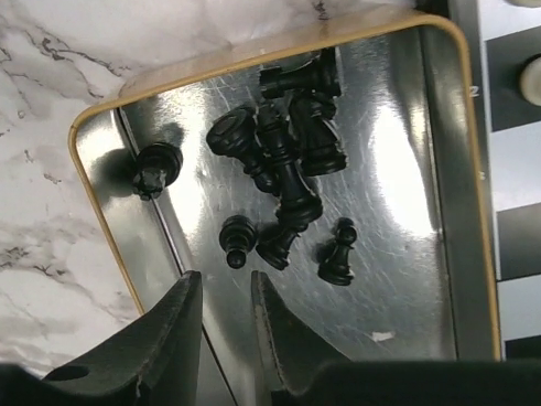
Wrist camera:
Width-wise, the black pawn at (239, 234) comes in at 1.5 centimetres.
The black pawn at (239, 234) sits 19.8 centimetres from the camera.
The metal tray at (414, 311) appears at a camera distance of 21.8 centimetres.
